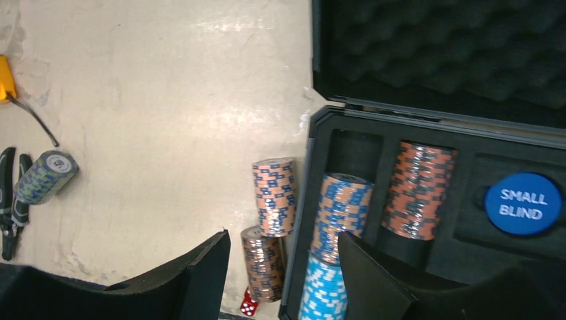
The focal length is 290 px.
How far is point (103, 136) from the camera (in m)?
0.353
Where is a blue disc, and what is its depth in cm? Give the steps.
Location: (523, 199)
Opposite edges: (523, 173), (523, 235)
Span in pixels = 235 - 173 = 62 px
Actual span: about 4.8 cm
Depth = focal length * actual span / span in pixels = 290 * 4.8 / 62 = 22.5 cm
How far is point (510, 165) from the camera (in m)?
0.210
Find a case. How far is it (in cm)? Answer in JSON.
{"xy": [442, 70], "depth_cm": 19.3}
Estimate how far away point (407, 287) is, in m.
0.067
